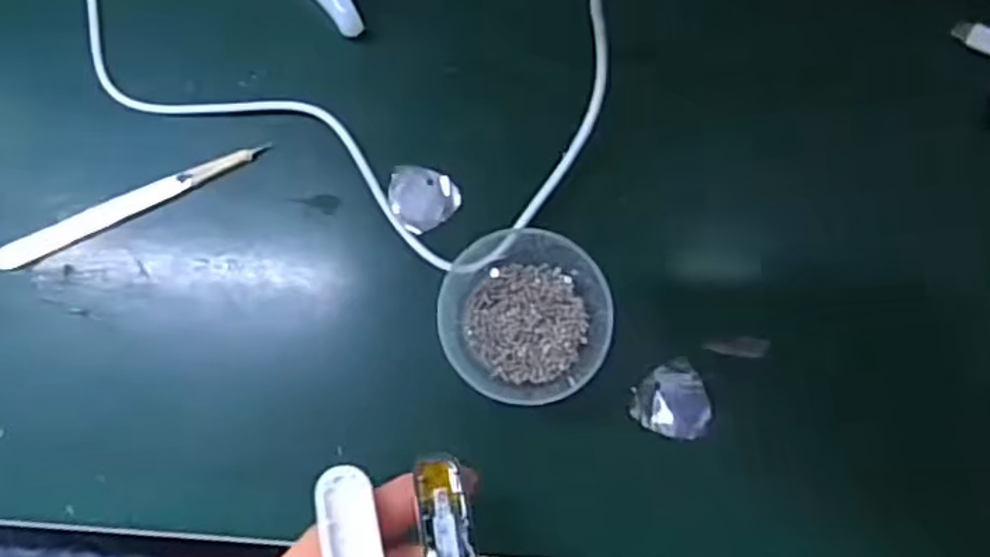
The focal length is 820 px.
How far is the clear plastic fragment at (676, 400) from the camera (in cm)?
34.2
